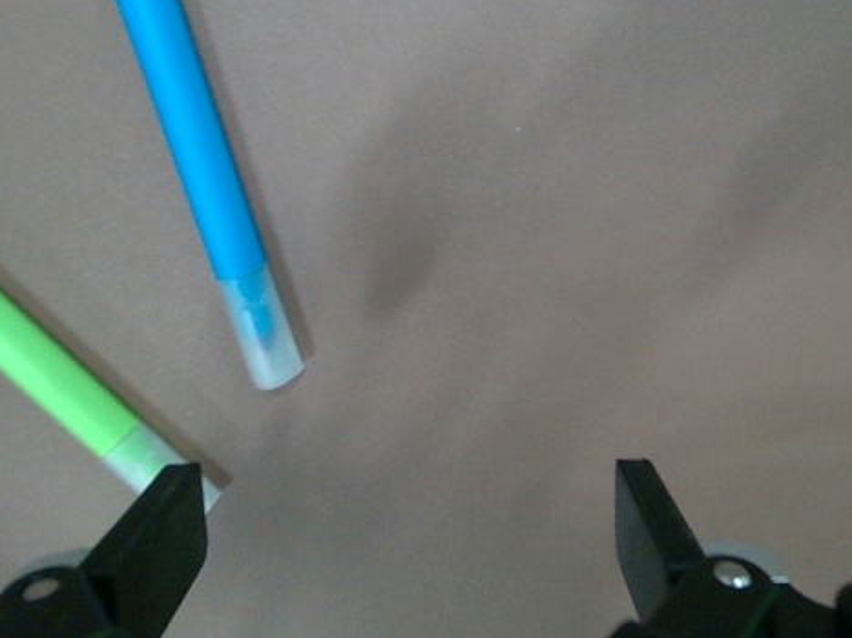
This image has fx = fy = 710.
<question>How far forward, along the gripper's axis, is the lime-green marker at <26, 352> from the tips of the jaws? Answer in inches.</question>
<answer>1.6 in in the pointing direction.</answer>
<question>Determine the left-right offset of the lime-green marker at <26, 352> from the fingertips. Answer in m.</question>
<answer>Maybe 0.113 m left.</answer>
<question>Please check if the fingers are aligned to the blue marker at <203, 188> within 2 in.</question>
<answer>No</answer>
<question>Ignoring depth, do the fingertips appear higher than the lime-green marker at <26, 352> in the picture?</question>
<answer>No.</answer>
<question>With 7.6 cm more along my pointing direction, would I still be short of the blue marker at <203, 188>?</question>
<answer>No</answer>
